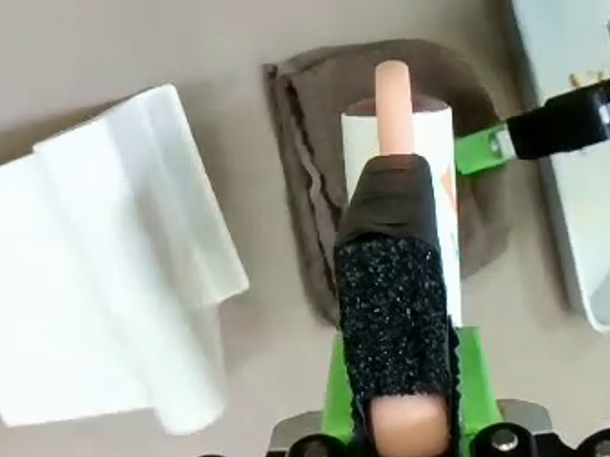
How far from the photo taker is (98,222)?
0.650ft

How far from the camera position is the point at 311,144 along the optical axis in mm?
357

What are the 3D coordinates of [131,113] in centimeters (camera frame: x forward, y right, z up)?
(21.9, -6.0, 3.9)

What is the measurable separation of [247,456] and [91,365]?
0.454ft

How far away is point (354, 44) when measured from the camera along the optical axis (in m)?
0.387

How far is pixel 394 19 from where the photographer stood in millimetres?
411

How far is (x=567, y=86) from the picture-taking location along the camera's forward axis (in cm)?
56.0

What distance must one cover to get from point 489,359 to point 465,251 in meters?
0.100

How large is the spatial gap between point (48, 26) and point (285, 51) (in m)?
0.136

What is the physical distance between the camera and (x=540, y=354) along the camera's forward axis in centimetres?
53.7

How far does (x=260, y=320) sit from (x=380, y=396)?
9.57 inches

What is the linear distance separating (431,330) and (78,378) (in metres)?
0.177

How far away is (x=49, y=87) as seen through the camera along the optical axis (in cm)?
27.3

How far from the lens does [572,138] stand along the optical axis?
0.319 metres

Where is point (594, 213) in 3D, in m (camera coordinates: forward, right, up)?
(0.597, 0.282, 0.014)

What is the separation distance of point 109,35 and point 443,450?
0.249 meters

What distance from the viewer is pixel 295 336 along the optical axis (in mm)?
364

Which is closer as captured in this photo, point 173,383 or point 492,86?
point 173,383

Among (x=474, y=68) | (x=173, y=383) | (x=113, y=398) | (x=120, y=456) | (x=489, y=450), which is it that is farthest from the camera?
(x=474, y=68)

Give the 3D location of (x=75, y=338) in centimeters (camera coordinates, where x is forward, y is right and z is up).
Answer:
(23.2, -8.6, -4.0)

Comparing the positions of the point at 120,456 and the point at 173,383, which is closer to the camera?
the point at 173,383

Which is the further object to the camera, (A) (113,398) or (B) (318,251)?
(B) (318,251)

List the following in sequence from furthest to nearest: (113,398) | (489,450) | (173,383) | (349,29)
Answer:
(349,29) > (113,398) > (173,383) > (489,450)
